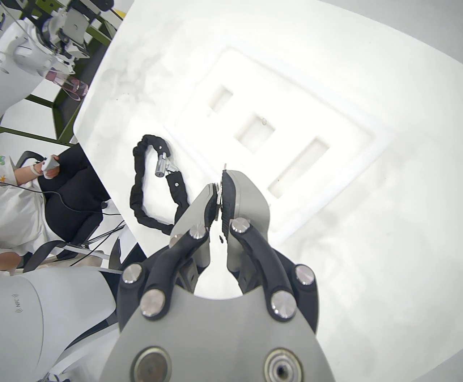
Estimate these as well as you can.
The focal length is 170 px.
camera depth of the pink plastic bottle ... 37.0 inches
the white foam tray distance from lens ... 9.1 inches
